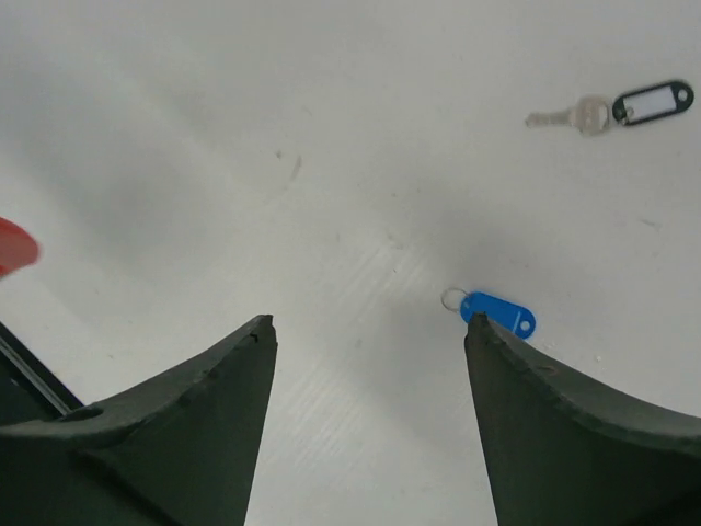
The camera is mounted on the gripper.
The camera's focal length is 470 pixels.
the silver key distance along gripper axis (cm): 18.7
lateral correction for the silver key: right
